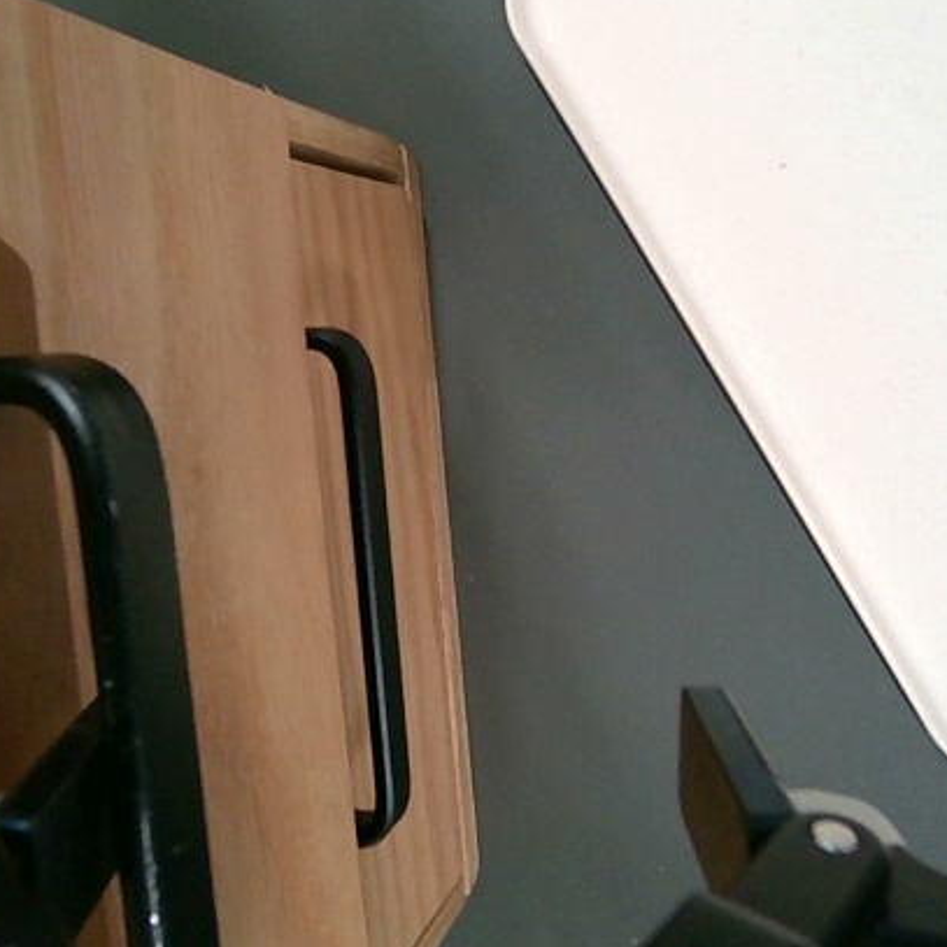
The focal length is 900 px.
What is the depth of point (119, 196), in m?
0.195
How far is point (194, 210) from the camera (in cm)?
21.7
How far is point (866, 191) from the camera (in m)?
0.334
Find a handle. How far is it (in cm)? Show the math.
Position in the image: (340, 347)
Edges: (338, 328), (389, 828)
Span in the image = √((389 − 338)² + (828 − 328)²) = 503 px
Real span ≈ 16.1 cm
Depth = focal length × real span / span in the image = 900 × 16.1 / 503 = 28.8 cm
